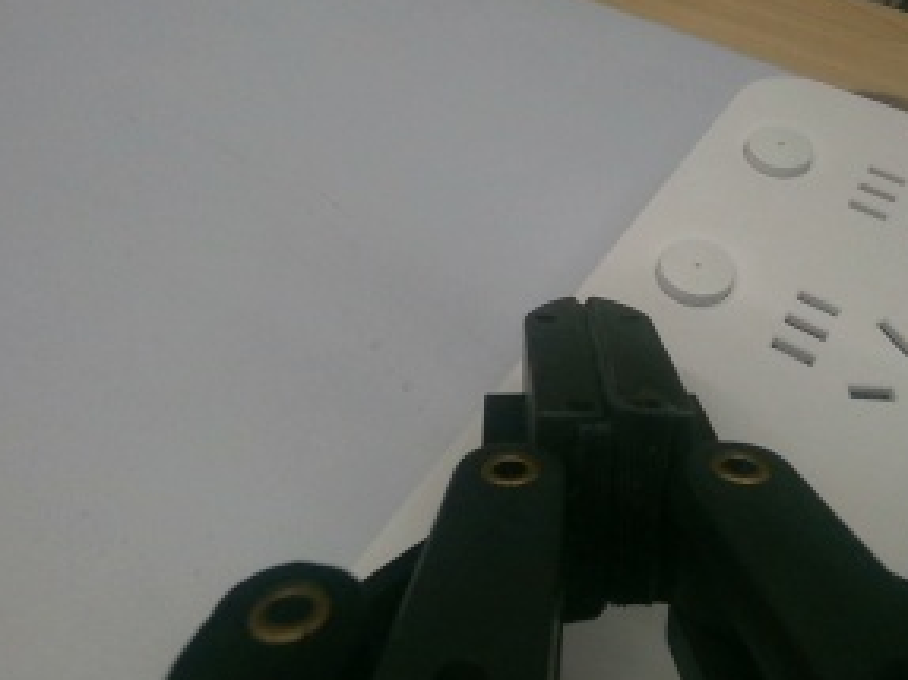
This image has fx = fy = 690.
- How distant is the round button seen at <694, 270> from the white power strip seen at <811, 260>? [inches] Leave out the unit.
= 1.0
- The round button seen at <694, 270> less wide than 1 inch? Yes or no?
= yes
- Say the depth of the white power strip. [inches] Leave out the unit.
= 5.2
